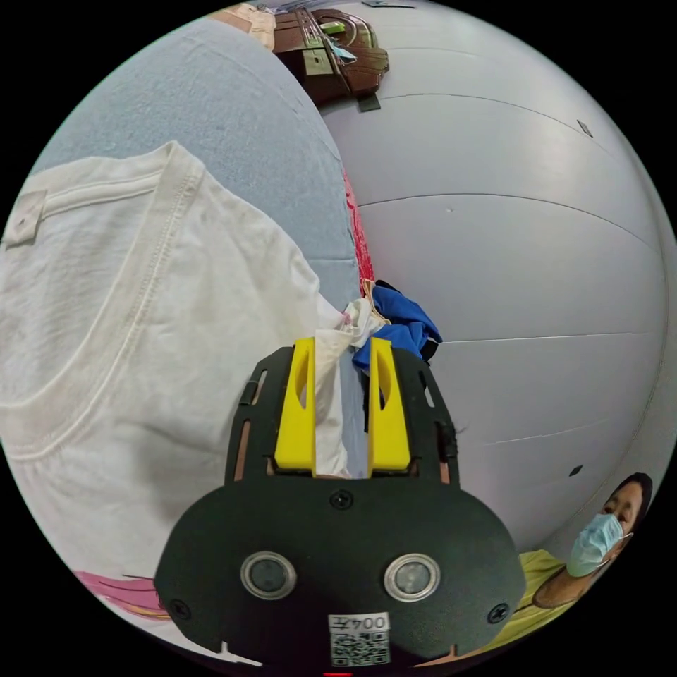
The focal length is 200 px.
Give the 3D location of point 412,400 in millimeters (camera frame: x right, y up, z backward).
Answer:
(30, -24, -81)

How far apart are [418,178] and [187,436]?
877 millimetres

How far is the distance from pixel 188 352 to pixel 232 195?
118 mm

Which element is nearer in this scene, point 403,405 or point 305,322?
point 403,405

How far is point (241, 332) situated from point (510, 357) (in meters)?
0.903

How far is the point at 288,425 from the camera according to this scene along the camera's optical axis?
72 mm

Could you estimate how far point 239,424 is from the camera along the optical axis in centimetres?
7.0

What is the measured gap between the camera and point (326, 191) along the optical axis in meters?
0.300

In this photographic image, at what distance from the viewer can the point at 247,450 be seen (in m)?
0.062

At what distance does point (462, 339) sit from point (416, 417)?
0.750 m

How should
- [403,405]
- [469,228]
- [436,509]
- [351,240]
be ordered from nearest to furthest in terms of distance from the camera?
[436,509] → [403,405] → [351,240] → [469,228]

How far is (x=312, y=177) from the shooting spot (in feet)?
0.816

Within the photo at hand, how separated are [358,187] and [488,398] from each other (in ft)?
3.333

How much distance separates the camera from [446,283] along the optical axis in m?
0.643

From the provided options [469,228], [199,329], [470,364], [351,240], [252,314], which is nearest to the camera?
[199,329]

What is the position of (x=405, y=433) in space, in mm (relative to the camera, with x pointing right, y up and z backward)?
(24, -34, -69)

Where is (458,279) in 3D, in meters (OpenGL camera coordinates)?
(0.417, 0.235, -0.623)

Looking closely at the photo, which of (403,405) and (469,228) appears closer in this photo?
(403,405)

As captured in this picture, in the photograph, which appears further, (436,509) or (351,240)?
(351,240)

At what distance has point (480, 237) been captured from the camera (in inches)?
21.35

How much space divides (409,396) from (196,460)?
126 millimetres

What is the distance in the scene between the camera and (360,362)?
1.277ft

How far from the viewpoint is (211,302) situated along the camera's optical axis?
0.351 feet
